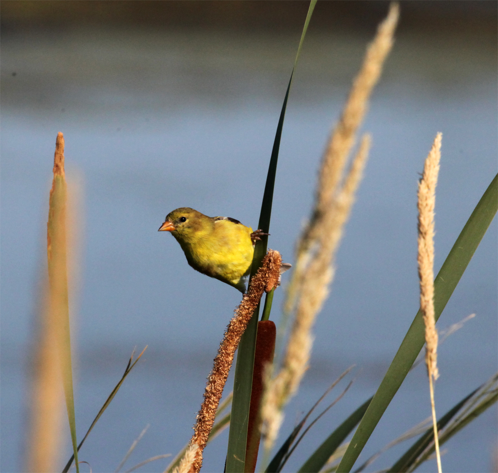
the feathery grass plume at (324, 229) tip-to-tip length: 24 centimeters
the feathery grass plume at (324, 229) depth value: 43 centimeters
